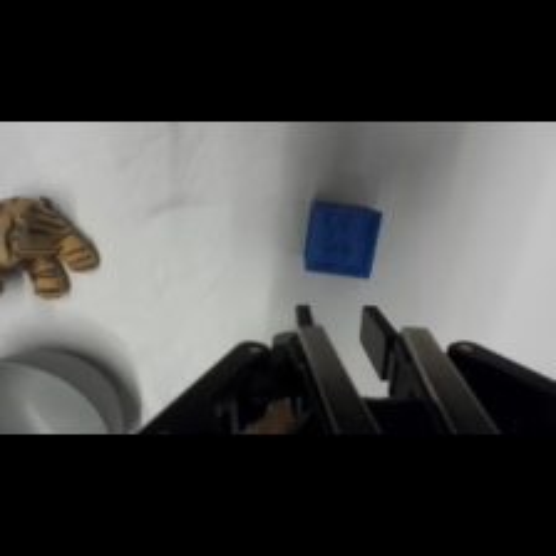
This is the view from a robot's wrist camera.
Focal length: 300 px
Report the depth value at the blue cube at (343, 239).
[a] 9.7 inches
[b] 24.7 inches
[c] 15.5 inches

[a]

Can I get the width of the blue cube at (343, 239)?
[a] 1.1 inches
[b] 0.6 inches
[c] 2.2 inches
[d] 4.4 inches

[c]

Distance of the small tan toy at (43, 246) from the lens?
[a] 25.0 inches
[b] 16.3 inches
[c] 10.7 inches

[c]

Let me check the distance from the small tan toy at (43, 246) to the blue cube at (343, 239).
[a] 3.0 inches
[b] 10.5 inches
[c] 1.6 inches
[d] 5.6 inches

[b]

